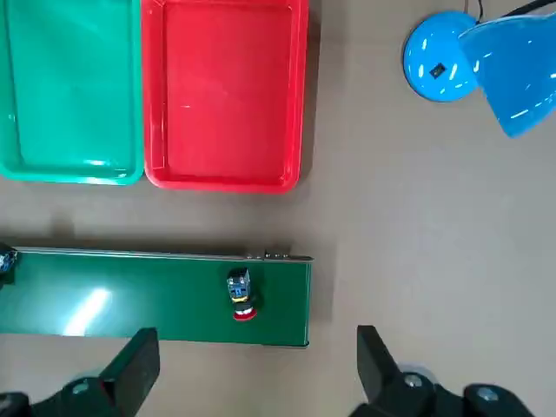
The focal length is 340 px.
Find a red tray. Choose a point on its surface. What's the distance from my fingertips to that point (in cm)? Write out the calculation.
Where the fingertips would meet: at (260, 328), depth ~ 15.6 cm
Red tray: at (224, 60), depth ~ 56.4 cm
Forward = object depth - fingertip depth = 56.4 - 15.6 = 40.8 cm
Right of the fingertips ~ -8.3 cm
Down from the fingertips ~ -30.7 cm
Total distance = sqrt(forward**2 + right**2 + down**2) = sqrt(40.8**2 + (-8.3)**2 + (-30.7)**2) = 51.7 cm
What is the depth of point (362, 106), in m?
0.574
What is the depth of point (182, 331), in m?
0.578
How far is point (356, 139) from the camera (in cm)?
58.4
